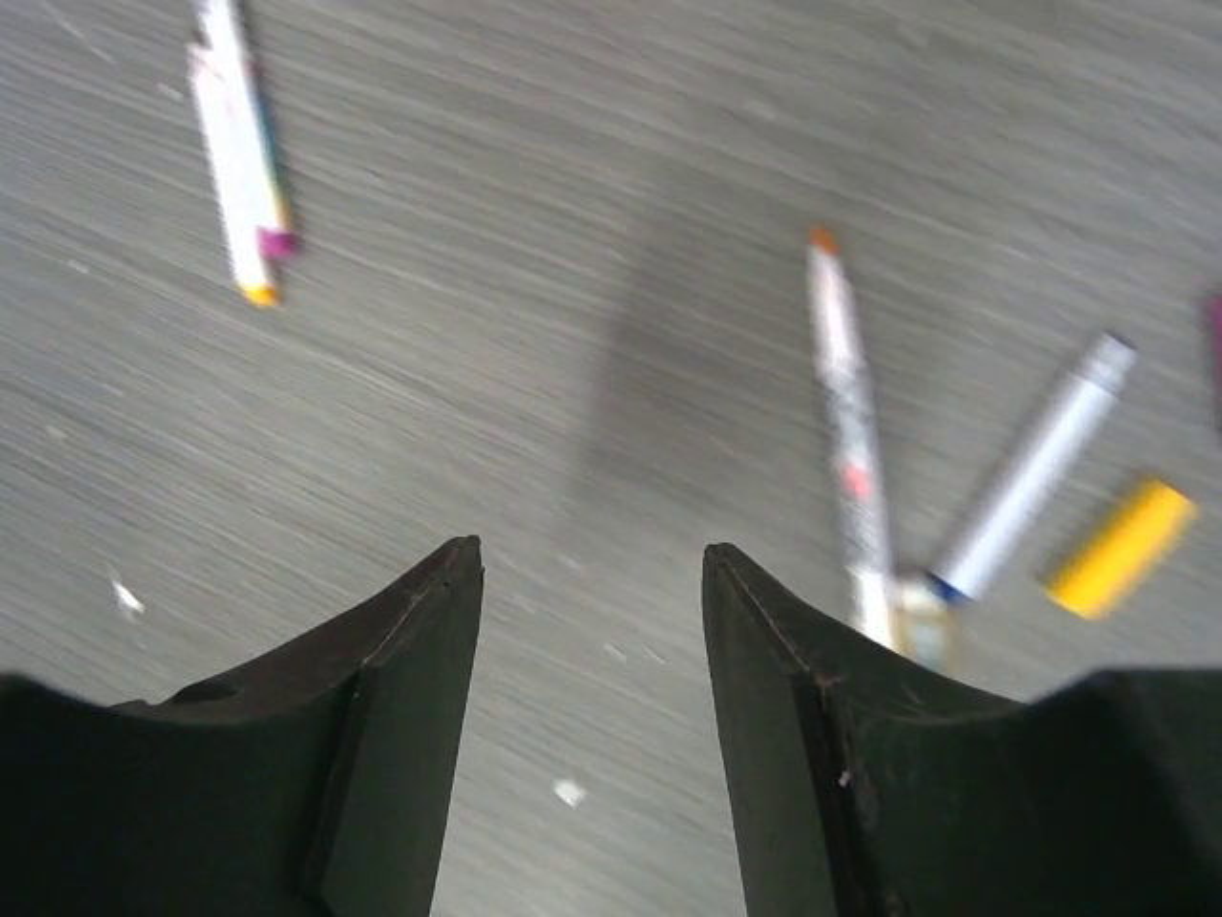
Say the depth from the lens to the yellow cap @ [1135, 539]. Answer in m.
0.200 m

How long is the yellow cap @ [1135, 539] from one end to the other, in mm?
42 mm

